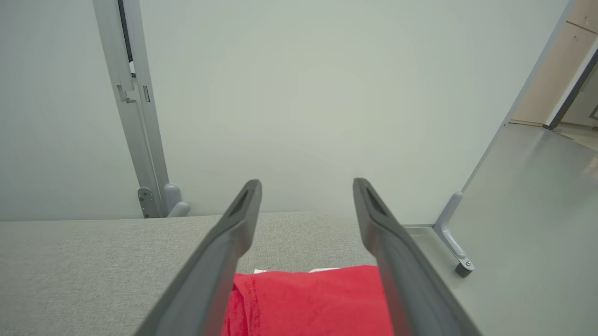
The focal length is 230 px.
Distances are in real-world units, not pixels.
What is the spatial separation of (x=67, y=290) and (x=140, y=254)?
7.7 centimetres

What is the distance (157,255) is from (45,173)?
0.448 metres

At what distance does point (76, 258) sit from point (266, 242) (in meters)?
0.235

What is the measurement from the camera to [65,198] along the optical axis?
52.8cm

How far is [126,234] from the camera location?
0.317 m

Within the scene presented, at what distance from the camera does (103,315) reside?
0.223 m

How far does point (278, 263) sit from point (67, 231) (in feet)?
0.987

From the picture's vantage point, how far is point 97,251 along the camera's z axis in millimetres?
285

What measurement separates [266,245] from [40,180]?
57.5cm

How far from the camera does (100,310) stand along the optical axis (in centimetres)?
22.6

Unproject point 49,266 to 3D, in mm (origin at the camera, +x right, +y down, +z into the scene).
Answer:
(-292, 116, 254)

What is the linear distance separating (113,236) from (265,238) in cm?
21.0

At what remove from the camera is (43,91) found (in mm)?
411

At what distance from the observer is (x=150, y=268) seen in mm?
277

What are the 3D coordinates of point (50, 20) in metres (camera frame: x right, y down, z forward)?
(-0.413, -0.246, 0.354)

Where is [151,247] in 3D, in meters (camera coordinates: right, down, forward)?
(-0.196, 0.107, 0.303)

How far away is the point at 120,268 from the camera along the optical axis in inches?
10.63

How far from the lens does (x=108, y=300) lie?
236 mm
